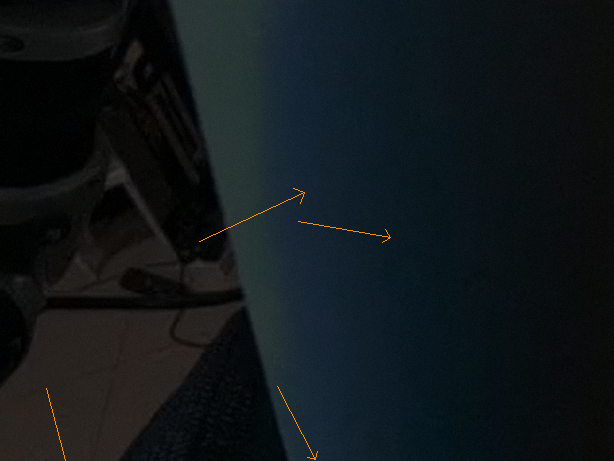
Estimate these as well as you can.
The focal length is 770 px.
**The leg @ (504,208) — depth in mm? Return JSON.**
{"answer_mm": 46}

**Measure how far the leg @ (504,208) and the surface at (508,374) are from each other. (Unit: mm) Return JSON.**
{"answer_mm": 13}

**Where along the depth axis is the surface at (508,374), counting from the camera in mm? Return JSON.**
{"answer_mm": 52}

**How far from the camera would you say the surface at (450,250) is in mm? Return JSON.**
{"answer_mm": 48}

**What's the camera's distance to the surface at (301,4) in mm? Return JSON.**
{"answer_mm": 44}

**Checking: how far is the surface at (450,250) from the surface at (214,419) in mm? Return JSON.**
{"answer_mm": 33}

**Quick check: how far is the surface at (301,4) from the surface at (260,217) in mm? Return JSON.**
{"answer_mm": 17}

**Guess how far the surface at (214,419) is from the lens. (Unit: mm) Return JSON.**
{"answer_mm": 71}

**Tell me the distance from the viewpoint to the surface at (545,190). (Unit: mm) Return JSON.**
{"answer_mm": 45}

